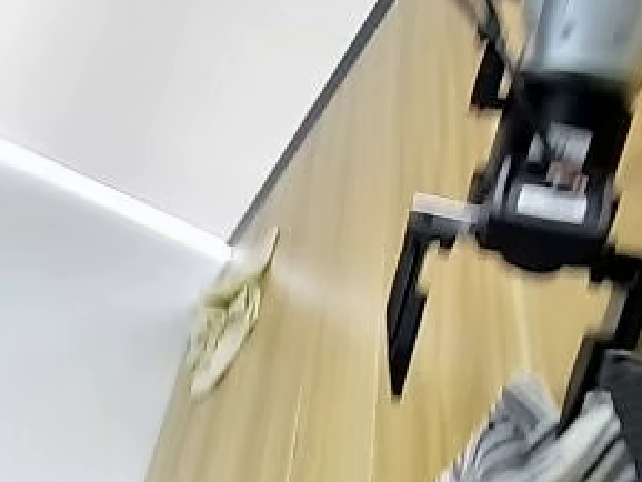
Query: ok so the surface at (232, 12) and the surface at (152, 298), which one is further away from the camera in this shot
Result: The surface at (152, 298)
Query: What is the Euclidean distance between the surface at (152, 298) and the surface at (125, 463)? Measure in inches.
Result: 11.5 in
Query: Does the surface at (125, 463) lie beyond 10 in of the camera? (Y/N)
Result: Y
Query: Which one is more distant from the lens: the surface at (78, 449) or the surface at (49, 263)?
Result: The surface at (49, 263)
Query: distance camera the surface at (285, 229)
Measure in inches.
Result: 36.8 in
Query: Is the separation between the surface at (549, 372) and the camera under 20 in? (Y/N)
Result: Y
Query: how far the surface at (549, 372) from the surface at (49, 263)
Measure in inches.
Result: 35.0 in
Query: Taking depth into account, what's the distance between the surface at (78, 449) and the surface at (232, 12)? Measure in inches.
Result: 25.1 in
